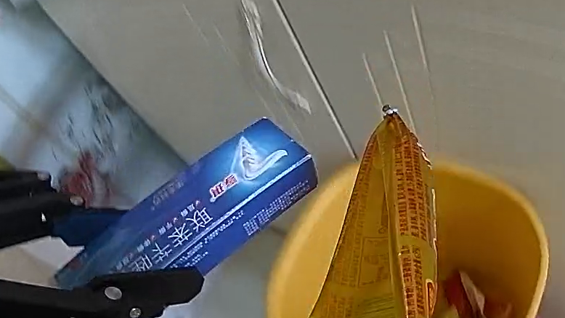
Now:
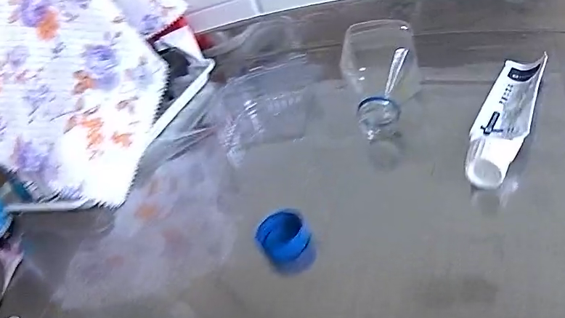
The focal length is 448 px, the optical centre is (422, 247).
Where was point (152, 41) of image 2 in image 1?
out of view
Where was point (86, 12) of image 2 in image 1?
out of view
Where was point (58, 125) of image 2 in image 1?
out of view
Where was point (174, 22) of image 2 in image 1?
out of view
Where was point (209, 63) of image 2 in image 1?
out of view
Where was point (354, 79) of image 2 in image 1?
out of view
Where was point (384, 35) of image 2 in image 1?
out of view
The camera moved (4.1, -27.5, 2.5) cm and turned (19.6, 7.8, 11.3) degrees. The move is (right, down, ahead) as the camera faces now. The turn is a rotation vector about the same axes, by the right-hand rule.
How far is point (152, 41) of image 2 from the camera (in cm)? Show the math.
Same point in image 1: out of view, so can't triangulate
Depth ≈ 43.6 cm
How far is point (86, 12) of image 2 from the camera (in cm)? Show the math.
Same point in image 1: out of view, so can't triangulate
Depth ≈ 30.8 cm
